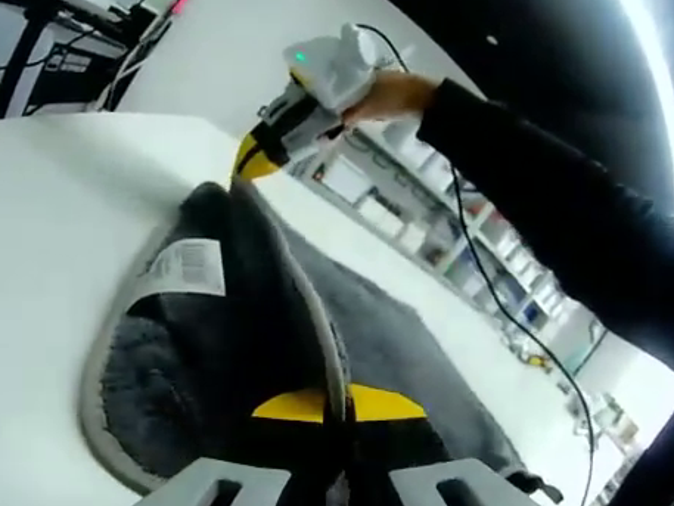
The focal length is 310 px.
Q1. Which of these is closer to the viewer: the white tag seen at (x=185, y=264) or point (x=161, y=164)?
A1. The white tag seen at (x=185, y=264) is the nearer one.

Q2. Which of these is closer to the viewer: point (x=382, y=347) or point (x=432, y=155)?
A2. Point (x=382, y=347) is the nearer one.

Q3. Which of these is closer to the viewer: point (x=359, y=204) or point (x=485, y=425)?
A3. Point (x=485, y=425) is the nearer one.

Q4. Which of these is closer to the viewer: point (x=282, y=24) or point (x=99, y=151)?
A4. Point (x=99, y=151) is the nearer one.

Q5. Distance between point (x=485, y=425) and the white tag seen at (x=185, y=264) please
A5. Roughly 29.6 centimetres.

